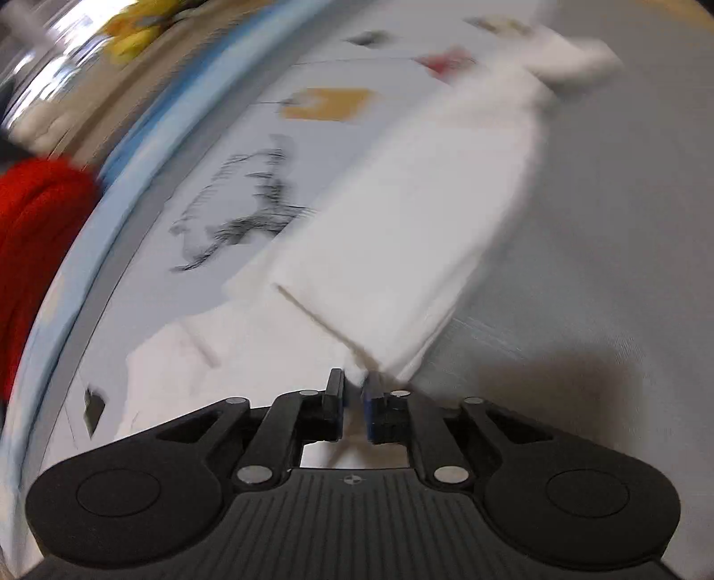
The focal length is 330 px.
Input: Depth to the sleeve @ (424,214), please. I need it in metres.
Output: 0.202 metres.
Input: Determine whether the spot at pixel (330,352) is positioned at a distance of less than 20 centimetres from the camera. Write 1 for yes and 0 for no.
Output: 1
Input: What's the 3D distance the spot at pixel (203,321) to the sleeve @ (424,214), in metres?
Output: 0.169 metres.
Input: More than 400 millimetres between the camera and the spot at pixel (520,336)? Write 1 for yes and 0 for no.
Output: 0
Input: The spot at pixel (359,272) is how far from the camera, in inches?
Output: 7.3 inches.
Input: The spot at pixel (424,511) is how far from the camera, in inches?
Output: 1.9 inches.
